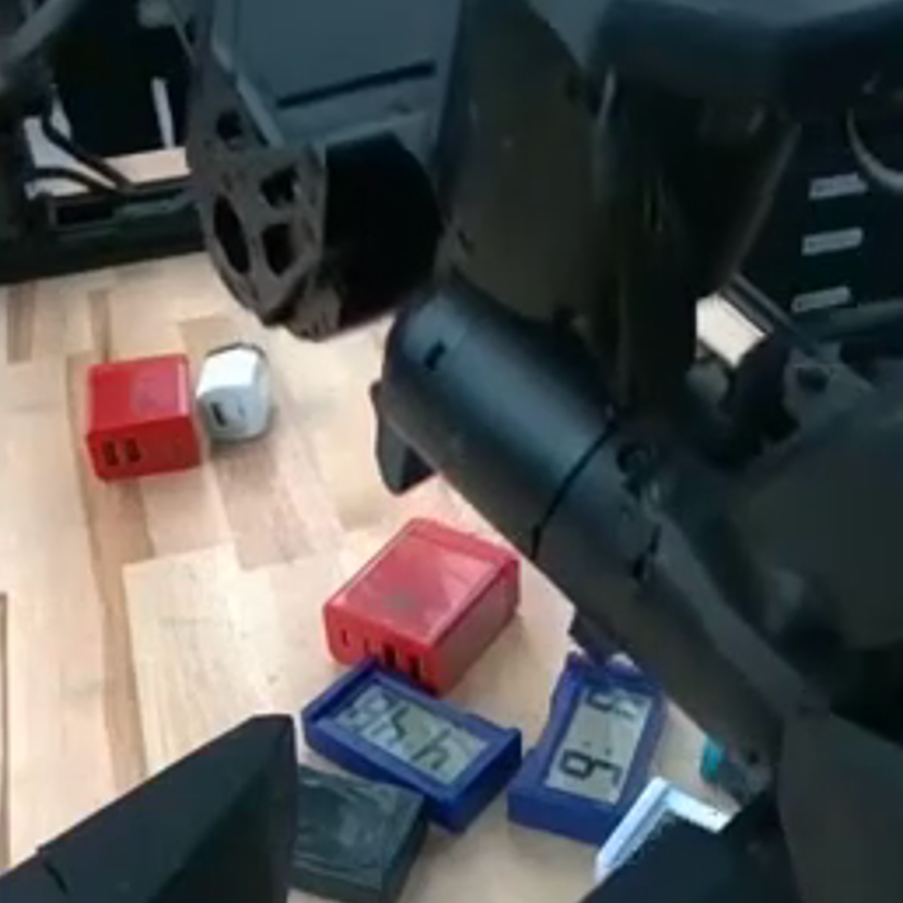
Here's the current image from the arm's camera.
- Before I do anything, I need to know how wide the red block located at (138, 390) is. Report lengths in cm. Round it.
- Roughly 4 cm.
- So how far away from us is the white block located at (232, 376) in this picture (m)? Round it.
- Somewhere near 0.50 m.
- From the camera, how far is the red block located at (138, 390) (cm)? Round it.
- Around 49 cm.
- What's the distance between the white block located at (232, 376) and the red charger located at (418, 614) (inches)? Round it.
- I get 7 in.
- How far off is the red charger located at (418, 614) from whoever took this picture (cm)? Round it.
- Maybe 37 cm.
